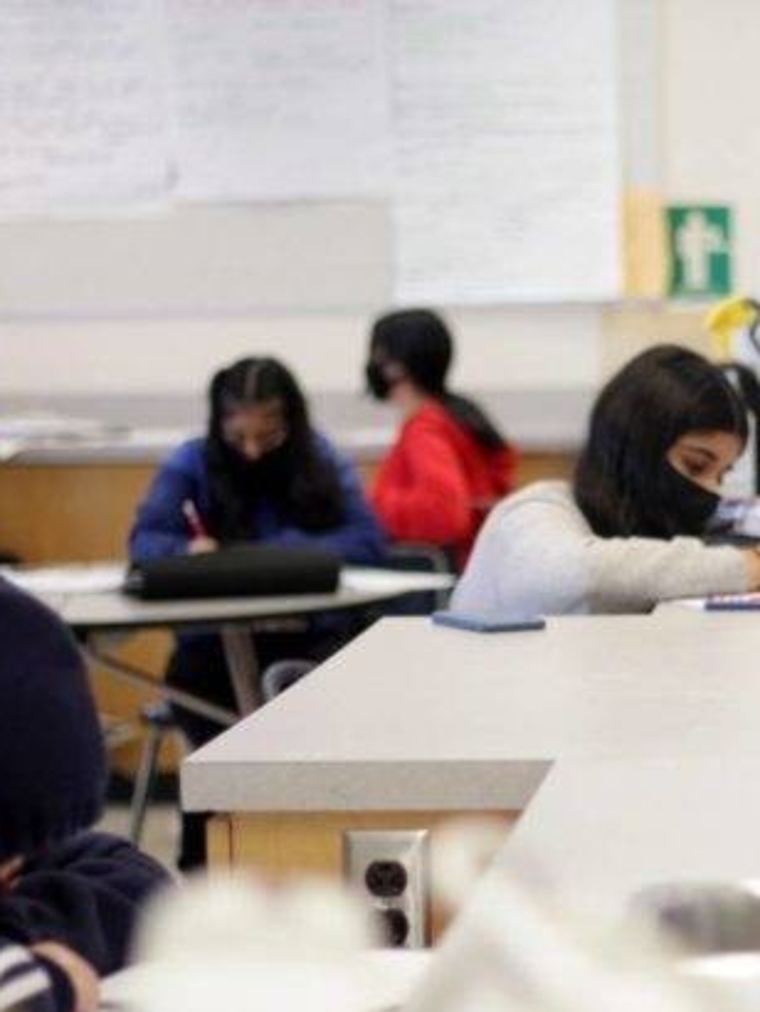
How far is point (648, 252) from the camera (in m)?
10.10
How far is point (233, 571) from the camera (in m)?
6.71
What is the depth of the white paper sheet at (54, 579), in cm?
694.5
